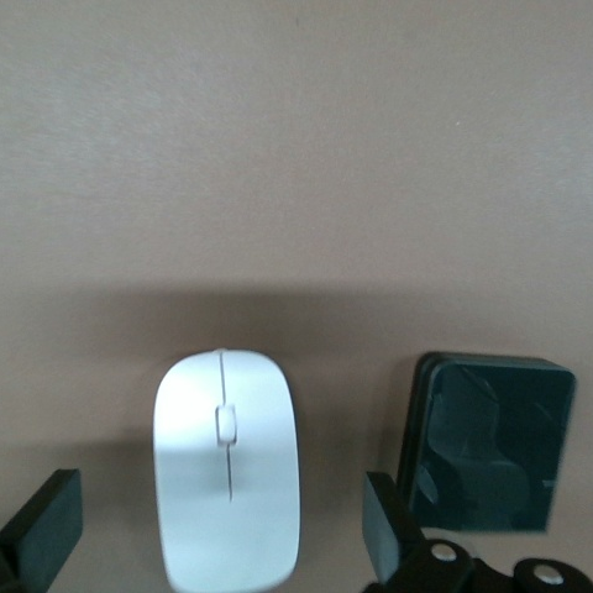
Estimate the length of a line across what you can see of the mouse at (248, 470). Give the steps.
Real size ≈ 5.7 cm
Edges: (155, 474), (299, 468)
Apparent size = sqrt((299 - 155)^2 + (474 - 468)^2) = 144 px
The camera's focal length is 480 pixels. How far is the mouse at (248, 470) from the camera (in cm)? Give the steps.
Distance = focal length * real size / apparent size = 480 * 5.7 / 144 = 19.0 cm
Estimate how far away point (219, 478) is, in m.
0.185
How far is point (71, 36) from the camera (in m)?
0.177
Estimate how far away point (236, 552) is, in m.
0.190
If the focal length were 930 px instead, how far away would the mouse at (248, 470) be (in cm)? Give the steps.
Distance = focal length * real size / apparent size = 930 * 5.7 / 144 = 36.8 cm
